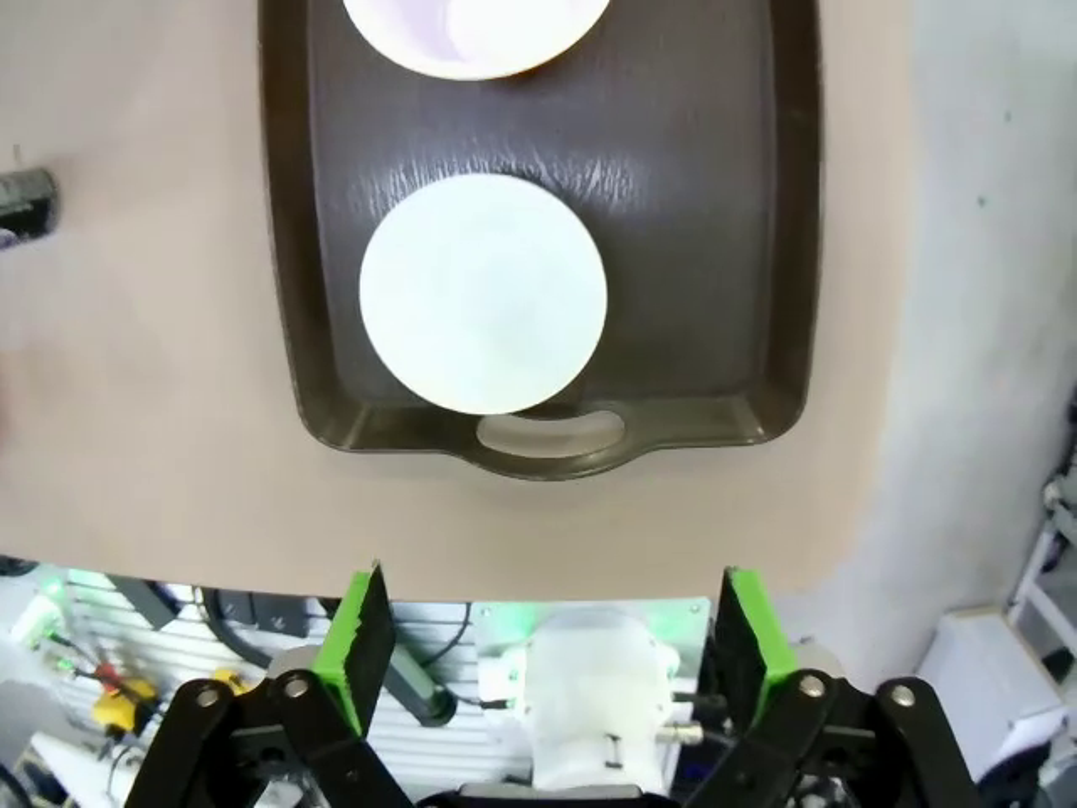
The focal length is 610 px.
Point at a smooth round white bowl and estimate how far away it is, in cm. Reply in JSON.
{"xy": [480, 278], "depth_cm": 26.7}
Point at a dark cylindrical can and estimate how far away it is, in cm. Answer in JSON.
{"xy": [42, 202], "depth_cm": 28.2}
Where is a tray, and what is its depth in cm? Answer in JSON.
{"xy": [675, 127], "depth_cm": 28.8}
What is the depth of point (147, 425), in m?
0.365
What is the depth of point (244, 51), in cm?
27.1
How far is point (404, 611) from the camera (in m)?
0.608
